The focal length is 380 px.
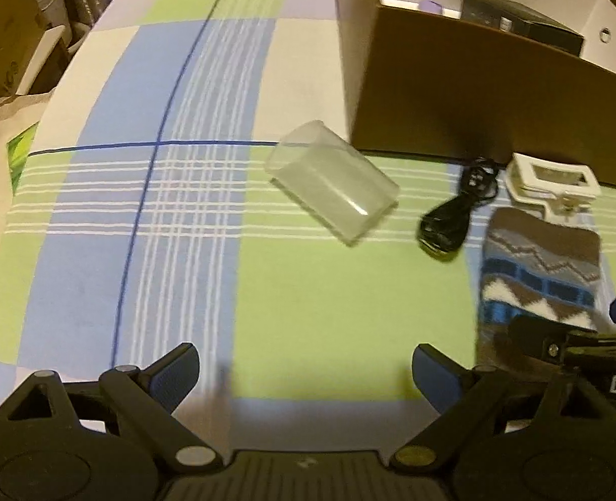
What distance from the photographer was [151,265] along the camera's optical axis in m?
0.220

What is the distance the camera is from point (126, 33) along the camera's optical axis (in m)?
0.317

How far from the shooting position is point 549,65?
0.556 ft

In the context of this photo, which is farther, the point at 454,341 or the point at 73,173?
the point at 73,173

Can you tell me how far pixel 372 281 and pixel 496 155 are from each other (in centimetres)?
14.2

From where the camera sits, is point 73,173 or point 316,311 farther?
point 73,173

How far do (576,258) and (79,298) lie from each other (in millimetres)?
330

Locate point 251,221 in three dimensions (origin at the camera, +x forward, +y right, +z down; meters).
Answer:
(0.237, -0.036, -0.019)

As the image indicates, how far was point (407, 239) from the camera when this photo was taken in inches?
9.40

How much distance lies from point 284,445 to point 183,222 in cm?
14.9

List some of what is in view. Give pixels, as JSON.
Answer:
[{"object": "clear plastic container", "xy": [333, 194]}]

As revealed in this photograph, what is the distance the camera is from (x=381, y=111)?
225 millimetres

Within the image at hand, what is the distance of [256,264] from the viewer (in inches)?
8.87

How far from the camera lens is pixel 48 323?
0.198 metres

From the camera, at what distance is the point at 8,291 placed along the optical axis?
0.667ft

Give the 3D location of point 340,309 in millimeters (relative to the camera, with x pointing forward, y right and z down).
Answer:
(217, 19, 34)

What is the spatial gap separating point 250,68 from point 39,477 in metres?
0.321

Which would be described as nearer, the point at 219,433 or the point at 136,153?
the point at 219,433
